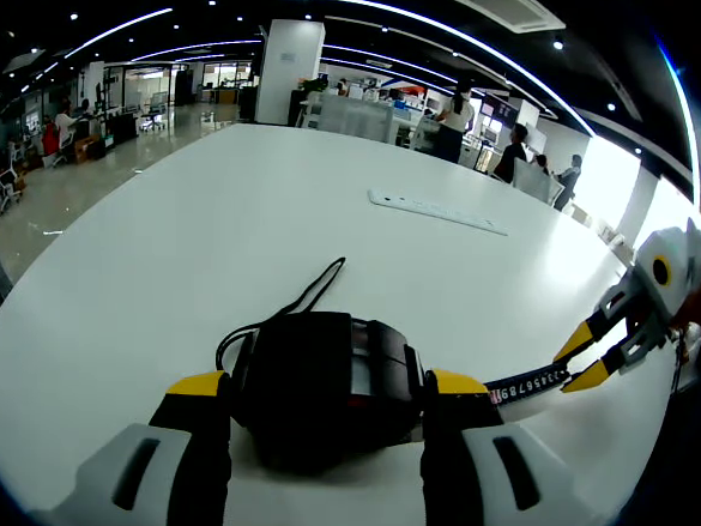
The actual distance between the spot at x=344, y=230 and the black tape measure case at x=322, y=380 is close to 24.0cm.
Between the spot at x=133, y=183 and the black tape measure case at x=322, y=380, the one more in the foreground is the black tape measure case at x=322, y=380.
In camera coordinates, the spot at x=344, y=230 has a depth of 30.6cm.
The spot at x=163, y=259 lies at roughly 19.8cm from the camera.
In camera coordinates, the spot at x=392, y=224 has a depth of 34.7cm.
